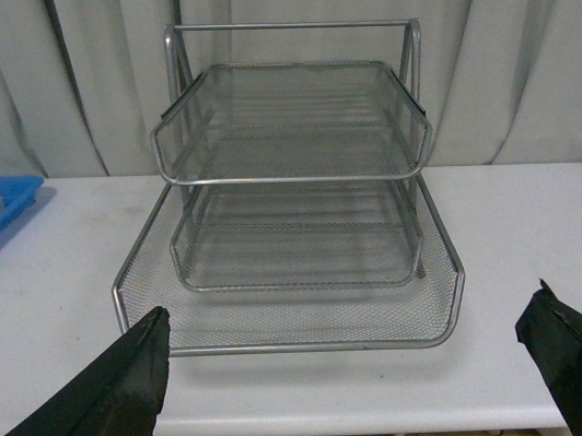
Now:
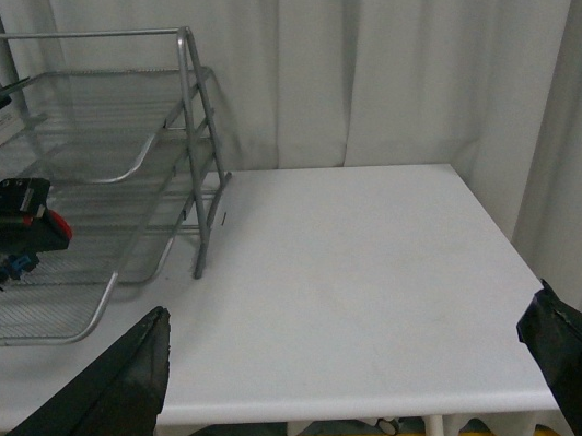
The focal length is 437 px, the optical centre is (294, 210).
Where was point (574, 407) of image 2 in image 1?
on the gripper
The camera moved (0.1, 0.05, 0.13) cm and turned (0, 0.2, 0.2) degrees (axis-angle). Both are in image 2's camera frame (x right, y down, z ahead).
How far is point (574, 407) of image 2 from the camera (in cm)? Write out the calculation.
In image 1: it moves with the camera, so can't triangulate
Depth by eye ≈ 8.4 cm
